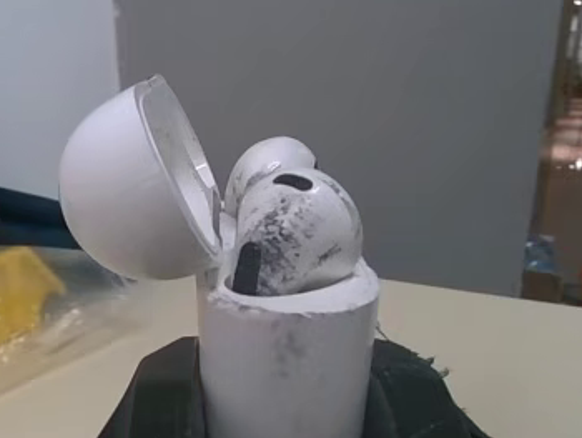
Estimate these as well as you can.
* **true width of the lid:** 1.8 centimeters.
